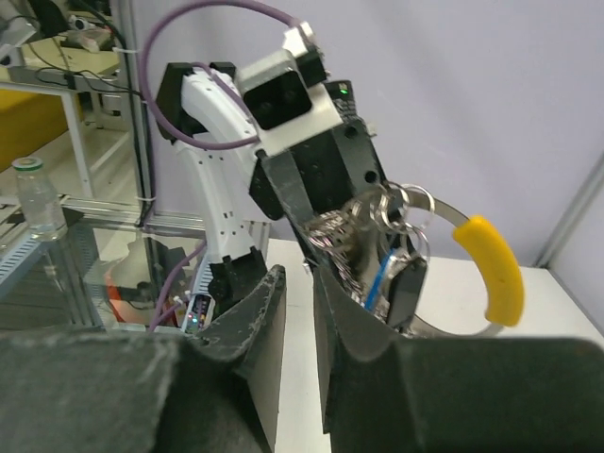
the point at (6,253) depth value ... 70.7 cm.
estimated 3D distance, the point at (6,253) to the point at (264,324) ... 84.2 cm.
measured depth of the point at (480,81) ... 71.7 cm.
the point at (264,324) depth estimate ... 8.7 cm.
